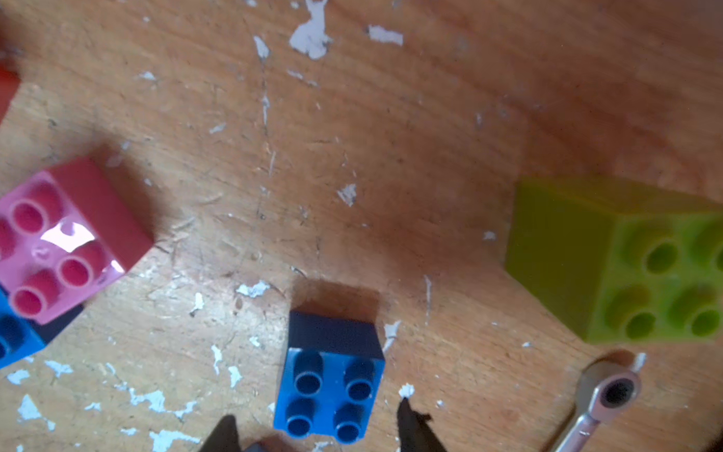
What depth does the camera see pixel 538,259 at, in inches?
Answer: 4.4
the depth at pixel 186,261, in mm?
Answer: 111
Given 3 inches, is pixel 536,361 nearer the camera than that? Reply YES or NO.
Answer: NO
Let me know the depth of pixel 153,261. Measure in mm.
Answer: 109
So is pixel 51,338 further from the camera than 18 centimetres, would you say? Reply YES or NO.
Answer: NO
